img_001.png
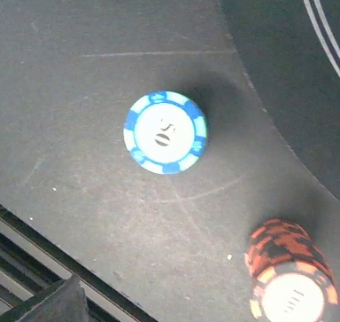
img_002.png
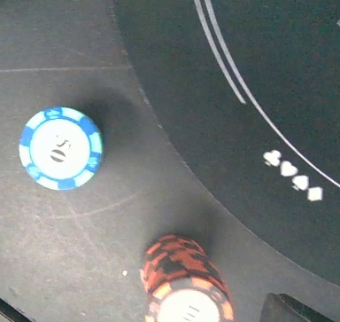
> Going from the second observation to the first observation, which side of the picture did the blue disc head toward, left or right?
Right
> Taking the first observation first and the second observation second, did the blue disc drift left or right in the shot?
Left
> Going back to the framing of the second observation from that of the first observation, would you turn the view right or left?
Right
